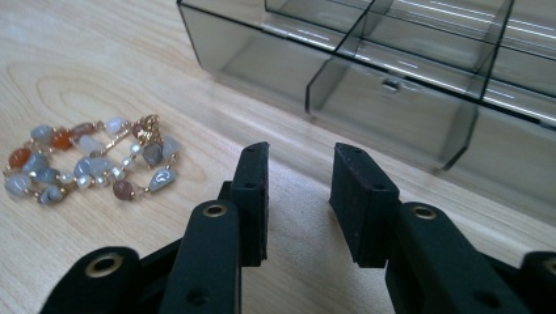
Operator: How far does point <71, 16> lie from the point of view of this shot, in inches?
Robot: 7.7 inches
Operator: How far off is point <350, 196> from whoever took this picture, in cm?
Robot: 8.1 centimetres
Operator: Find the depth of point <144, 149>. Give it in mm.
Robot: 127 millimetres
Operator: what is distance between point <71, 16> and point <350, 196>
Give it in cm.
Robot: 22.8 centimetres
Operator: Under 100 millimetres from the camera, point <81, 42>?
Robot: No
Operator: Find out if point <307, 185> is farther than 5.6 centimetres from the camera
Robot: Yes
